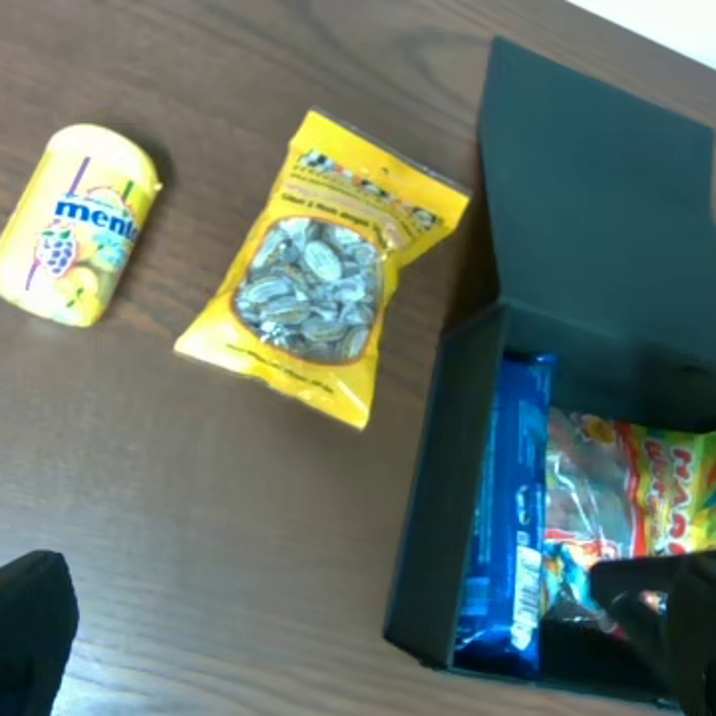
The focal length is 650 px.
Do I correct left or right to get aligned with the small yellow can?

left

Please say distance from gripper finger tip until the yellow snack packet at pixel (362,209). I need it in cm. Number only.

29.8

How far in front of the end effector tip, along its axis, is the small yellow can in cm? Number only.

22.4

